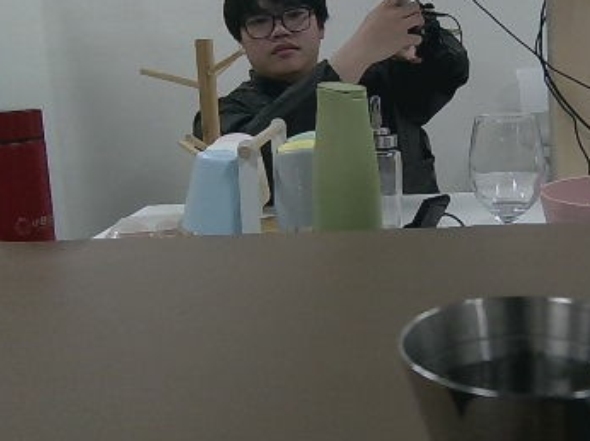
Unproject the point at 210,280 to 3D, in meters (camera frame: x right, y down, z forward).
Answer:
(-0.062, 0.044, 0.613)

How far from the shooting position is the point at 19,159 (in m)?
0.80

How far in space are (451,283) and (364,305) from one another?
0.07 m

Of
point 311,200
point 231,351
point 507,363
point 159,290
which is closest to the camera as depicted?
point 507,363

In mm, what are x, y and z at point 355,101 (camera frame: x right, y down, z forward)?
(58, -115, 760)

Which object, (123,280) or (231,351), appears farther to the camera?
(123,280)

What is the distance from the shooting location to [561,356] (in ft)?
0.52

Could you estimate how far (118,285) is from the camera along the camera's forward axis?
0.62m

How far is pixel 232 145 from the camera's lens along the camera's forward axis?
925 millimetres

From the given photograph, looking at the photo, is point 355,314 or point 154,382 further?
point 355,314

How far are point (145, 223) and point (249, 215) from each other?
9.08 inches

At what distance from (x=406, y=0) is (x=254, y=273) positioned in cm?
85.4

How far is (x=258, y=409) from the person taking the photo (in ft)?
1.28

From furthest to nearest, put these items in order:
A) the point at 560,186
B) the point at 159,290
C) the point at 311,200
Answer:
the point at 560,186, the point at 311,200, the point at 159,290

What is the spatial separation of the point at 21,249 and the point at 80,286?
15.4 cm

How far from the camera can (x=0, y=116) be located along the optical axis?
0.79 meters

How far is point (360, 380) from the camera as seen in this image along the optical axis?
1.353 ft

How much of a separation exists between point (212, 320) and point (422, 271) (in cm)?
16.3

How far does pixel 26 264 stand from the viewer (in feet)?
2.26

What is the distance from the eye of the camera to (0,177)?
0.80 meters

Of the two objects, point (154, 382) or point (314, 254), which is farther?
point (314, 254)

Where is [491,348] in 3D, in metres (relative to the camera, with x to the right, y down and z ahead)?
(0.040, 0.026, 0.161)

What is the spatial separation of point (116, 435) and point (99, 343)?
125 millimetres
